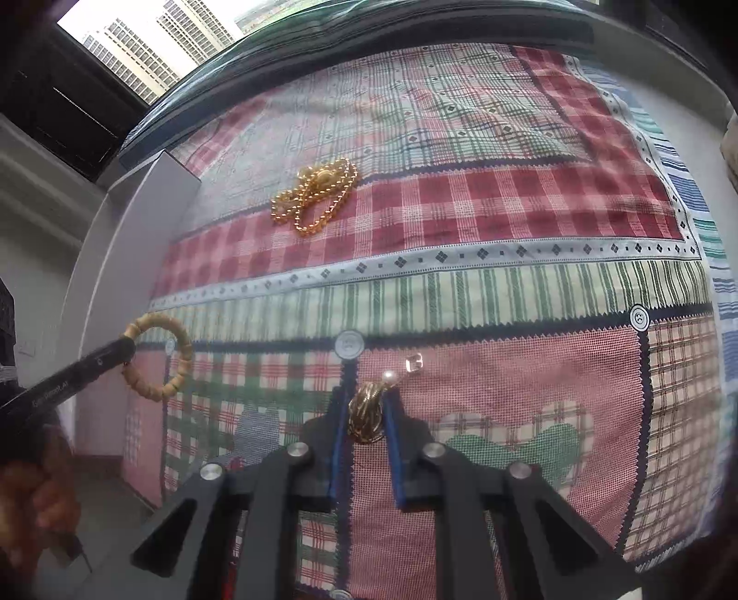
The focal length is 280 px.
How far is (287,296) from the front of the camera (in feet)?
0.811

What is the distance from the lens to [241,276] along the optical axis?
27.6 centimetres

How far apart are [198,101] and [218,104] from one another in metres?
0.055

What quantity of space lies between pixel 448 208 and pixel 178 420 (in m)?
0.351

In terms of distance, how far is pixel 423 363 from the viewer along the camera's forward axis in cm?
19.4

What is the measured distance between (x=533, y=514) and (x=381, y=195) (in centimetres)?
25.5

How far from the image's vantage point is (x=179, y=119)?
16.91 inches

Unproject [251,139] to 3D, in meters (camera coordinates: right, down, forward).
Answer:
(-0.180, -0.286, 0.361)

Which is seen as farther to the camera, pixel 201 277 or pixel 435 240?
pixel 201 277

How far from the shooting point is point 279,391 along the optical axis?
0.741 feet

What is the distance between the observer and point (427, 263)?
21.1cm

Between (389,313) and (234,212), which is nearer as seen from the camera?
(389,313)

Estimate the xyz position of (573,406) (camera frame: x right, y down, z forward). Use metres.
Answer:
(0.146, 0.061, 0.151)

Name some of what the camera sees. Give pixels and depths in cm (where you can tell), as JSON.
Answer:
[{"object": "small clear charm", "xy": [413, 363]}, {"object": "checked cloth", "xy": [507, 222], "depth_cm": 20.0}]

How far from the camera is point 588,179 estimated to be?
0.181m

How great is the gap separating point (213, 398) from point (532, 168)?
0.383 m

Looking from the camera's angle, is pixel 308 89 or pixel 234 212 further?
pixel 308 89

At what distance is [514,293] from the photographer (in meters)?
0.186
